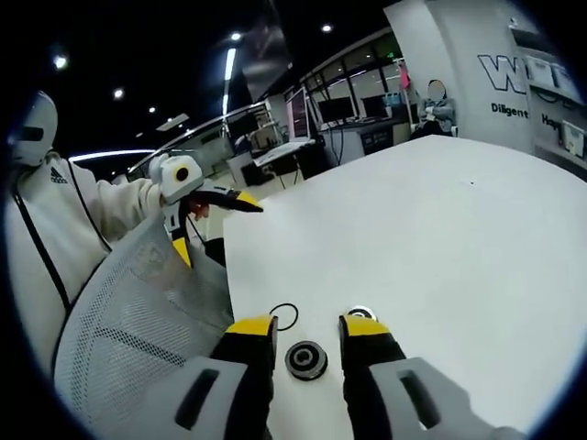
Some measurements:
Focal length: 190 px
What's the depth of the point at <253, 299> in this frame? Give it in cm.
Around 27.7 cm

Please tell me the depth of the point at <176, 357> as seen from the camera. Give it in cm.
Around 14.1 cm

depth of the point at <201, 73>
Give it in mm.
Around 2407 mm

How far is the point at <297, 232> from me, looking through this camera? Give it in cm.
Around 40.4 cm

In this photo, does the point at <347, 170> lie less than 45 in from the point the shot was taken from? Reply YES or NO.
YES

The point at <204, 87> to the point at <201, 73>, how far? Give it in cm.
Around 55.7 cm

